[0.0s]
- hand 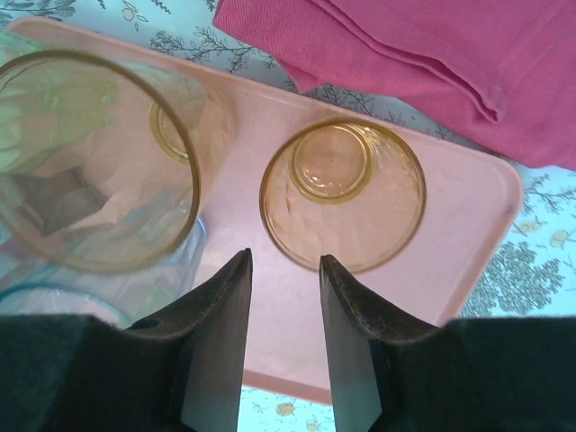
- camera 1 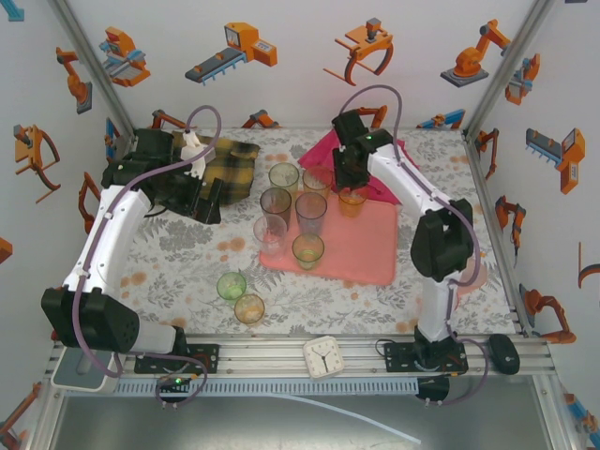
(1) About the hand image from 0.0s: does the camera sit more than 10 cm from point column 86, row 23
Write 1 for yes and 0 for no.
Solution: 1
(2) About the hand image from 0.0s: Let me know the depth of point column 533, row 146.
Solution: 23.3 cm
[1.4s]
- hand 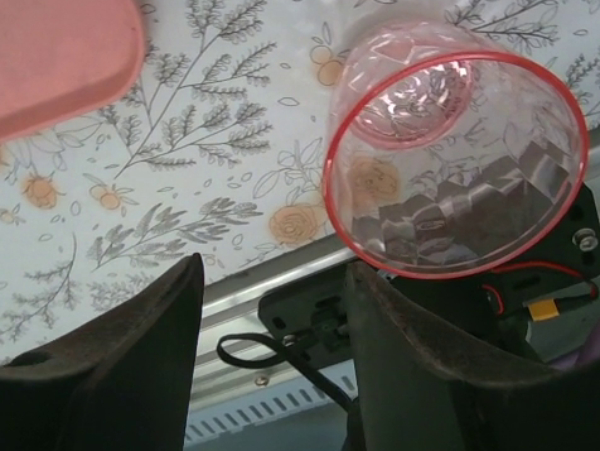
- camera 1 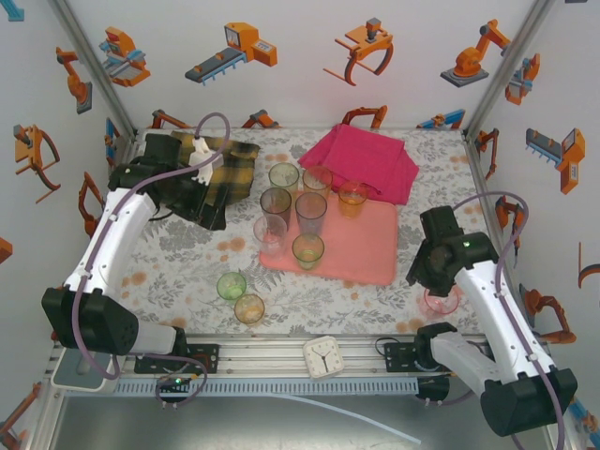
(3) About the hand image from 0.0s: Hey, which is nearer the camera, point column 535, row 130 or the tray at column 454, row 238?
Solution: point column 535, row 130
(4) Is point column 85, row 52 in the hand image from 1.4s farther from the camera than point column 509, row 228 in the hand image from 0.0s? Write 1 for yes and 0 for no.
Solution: 0
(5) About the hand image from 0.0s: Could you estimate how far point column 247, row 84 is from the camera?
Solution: 24.1 cm
